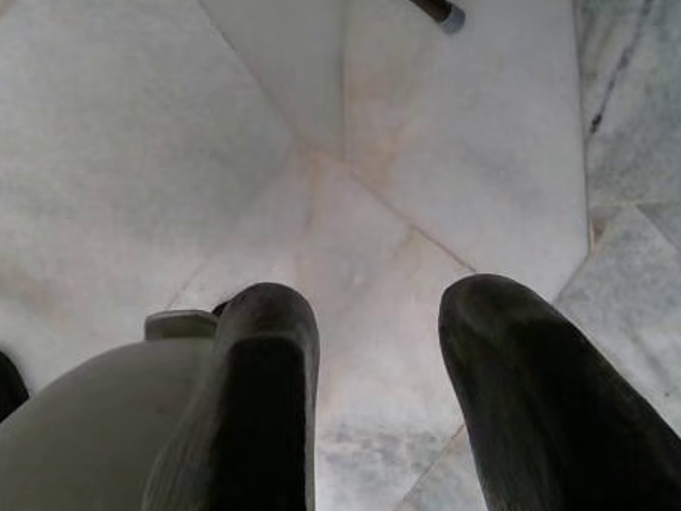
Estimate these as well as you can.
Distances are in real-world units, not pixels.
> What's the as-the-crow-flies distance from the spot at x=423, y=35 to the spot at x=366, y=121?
My estimate is 0.11 meters.
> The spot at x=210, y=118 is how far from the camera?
It's about 0.62 meters away.
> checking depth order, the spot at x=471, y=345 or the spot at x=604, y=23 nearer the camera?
The spot at x=471, y=345.
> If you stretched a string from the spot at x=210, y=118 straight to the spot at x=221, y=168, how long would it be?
It's about 0.05 meters.
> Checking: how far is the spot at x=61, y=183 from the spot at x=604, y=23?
Best guess: 0.59 meters.
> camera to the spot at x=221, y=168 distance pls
Approximately 0.62 meters.
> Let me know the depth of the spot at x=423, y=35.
About 0.65 meters from the camera.
